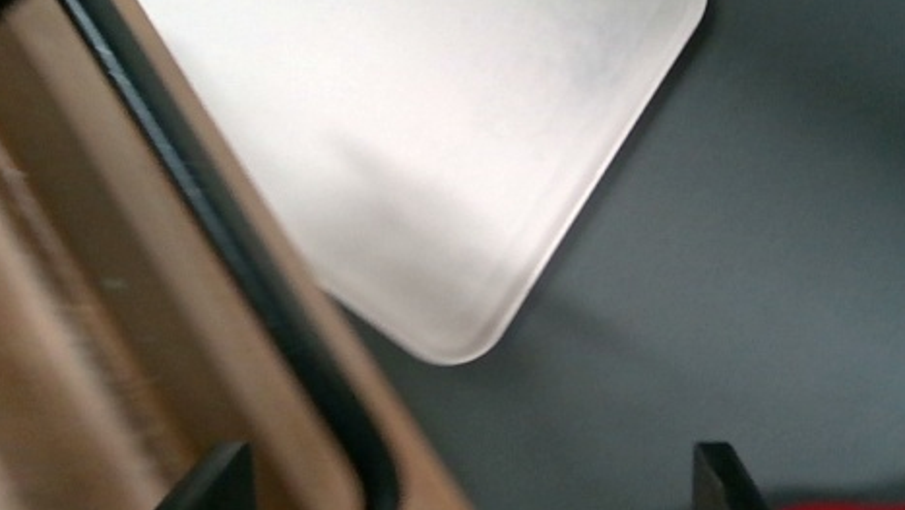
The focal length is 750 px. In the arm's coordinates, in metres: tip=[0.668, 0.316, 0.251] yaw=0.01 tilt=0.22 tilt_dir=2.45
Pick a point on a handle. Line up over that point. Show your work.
Handle: at (376, 479)
Where the gripper would land: (581, 300)
Offset right in the image ~ -0.018 m
Offset up in the image ~ -0.004 m
Image right, in the arm's axes = (cos(yaw), sin(yaw)) = (cos(0.01), sin(0.01)) = (1.000, 0.010)
Image up, in the arm's axes = (-sin(yaw), cos(yaw)) = (-0.010, 1.000)
Move = offset right * image right + offset up * image up = -0.018 * (1.000, 0.010) + (-0.004) * (-0.010, 1.000) = (-0.018, -0.004) m
New position = tip + move = (0.668, 0.316) + (-0.018, -0.004) = (0.650, 0.312) m
Distance to move = sqrt((-0.018)**2 + (-0.004)**2) = 0.018 m
Lined up already (within 0.02 m)? 0.018 < 0.02, so yes
